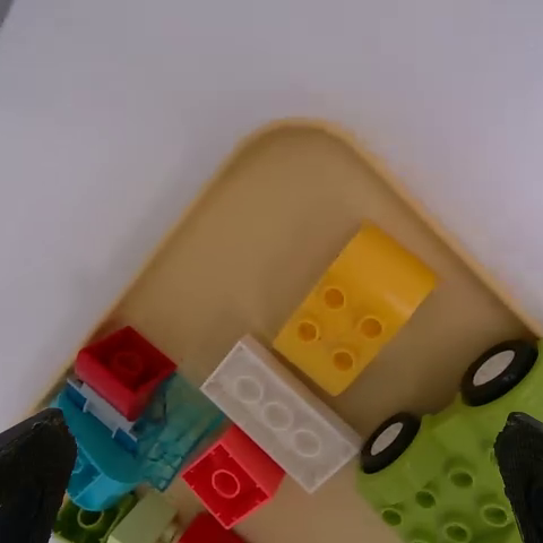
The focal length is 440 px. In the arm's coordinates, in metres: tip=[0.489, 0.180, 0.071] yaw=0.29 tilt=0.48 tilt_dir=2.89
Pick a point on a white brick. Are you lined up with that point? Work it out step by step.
White brick: at (281, 412)
Going straight down, the gripper lands at: (358, 339)
Offset right in the picture ≈ -0.031 m
Offset up in the picture ≈ -0.039 m
Picture right, in the arm's axes = (cos(yaw), sin(yaw)) = (cos(0.29), sin(0.29)) = (0.958, 0.286)
Picture up, in the arm's axes = (-sin(yaw), cos(yaw)) = (-0.286, 0.958)
Move = offset right × picture right + offset up × picture up = -0.031 × (0.958, 0.286) + (-0.039) × (-0.286, 0.958) = (-0.019, -0.046) m
New position = tip + move = (0.489, 0.180) + (-0.019, -0.046) = (0.470, 0.134) m
Distance to move = √((-0.019)² + (-0.046)²) = 0.050 m
Lined up (within 0.02 m)? 0.050 ≥ 0.02, so no
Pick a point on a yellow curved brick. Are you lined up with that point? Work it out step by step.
Yellow curved brick: at (356, 308)
Going straight down, the gripper lands at: (358, 339)
Offset right in the picture ≈ -0.001 m
Offset up in the picture ≈ 0.011 m
Picture right, in the arm's axes = (cos(yaw), sin(yaw)) = (cos(0.29), sin(0.29)) = (0.958, 0.286)
Picture up, in the arm's axes = (-sin(yaw), cos(yaw)) = (-0.286, 0.958)
Move = offset right × picture right + offset up × picture up = -0.001 × (0.958, 0.286) + 0.011 × (-0.286, 0.958) = (-0.004, 0.010) m
New position = tip + move = (0.489, 0.180) + (-0.004, 0.010) = (0.485, 0.190) m
Distance to move = √((-0.004)² + 0.010²) = 0.011 m
Lined up (within 0.02 m)? 0.011 < 0.02, so yes
